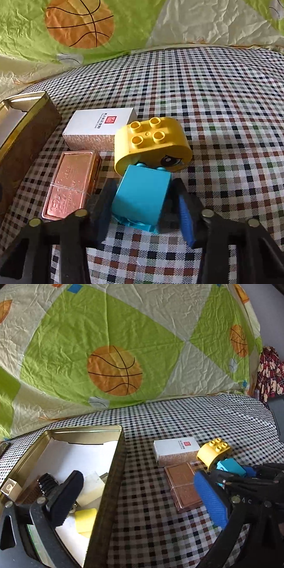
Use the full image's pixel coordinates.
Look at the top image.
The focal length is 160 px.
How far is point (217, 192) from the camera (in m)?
0.115
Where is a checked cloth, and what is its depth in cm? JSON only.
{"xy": [245, 118], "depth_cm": 15.8}
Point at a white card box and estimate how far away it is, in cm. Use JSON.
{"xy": [99, 127], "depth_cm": 15.3}
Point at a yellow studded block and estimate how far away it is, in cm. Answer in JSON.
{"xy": [154, 143], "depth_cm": 11.2}
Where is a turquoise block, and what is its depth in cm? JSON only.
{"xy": [141, 196], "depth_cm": 9.8}
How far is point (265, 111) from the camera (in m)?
0.159
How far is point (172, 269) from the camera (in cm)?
8.3
